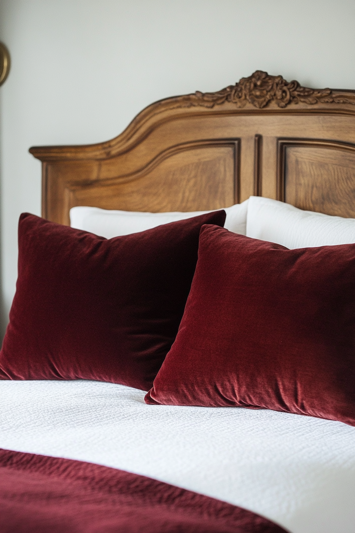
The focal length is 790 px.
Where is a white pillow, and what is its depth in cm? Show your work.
Position in the image: (145, 221)
Endpoints: (70, 222), (246, 217)
Size in the image = sqrt((246 - 70)^2 + (222 - 217)^2) = 176 px
Physical size ≈ 64.0 cm
Distance from the camera = focal length * physical size / size in the image = 790 * 64.0 / 176 = 287.3 cm
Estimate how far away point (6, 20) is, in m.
3.44
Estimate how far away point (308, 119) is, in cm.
282.6
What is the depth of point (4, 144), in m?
3.47
